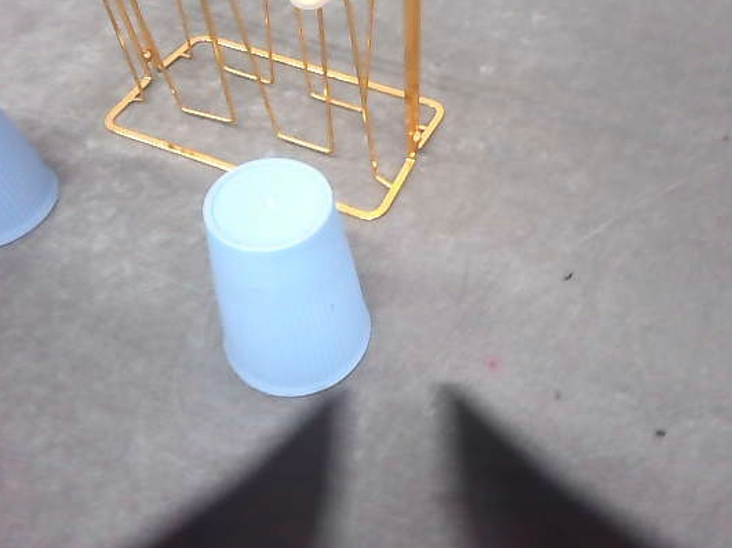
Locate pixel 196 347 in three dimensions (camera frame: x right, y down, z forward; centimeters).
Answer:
(-9.5, 4.1, 35.6)

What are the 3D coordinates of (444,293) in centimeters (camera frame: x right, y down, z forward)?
(4.7, 1.2, 37.0)

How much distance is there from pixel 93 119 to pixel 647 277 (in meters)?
0.407

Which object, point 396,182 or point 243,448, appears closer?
point 243,448

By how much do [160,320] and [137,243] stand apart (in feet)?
0.211

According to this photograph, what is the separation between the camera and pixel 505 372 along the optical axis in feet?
1.112

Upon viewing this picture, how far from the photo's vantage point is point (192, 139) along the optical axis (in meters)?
0.459

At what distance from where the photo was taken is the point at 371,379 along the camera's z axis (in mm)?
340

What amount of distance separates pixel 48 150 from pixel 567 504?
1.541 feet

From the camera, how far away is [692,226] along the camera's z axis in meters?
0.392

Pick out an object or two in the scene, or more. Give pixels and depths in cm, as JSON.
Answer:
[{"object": "rack", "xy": [414, 28], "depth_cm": 35.4}]

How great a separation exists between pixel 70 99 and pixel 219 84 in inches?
4.46

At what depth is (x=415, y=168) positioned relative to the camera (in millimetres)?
433

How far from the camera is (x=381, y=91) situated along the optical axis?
0.484 m

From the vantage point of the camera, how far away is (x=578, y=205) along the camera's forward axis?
40.7 centimetres

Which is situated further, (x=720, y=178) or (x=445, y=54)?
(x=445, y=54)

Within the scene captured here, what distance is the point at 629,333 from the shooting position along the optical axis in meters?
0.349

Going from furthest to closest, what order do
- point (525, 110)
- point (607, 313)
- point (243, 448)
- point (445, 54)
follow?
point (445, 54) > point (525, 110) > point (607, 313) > point (243, 448)
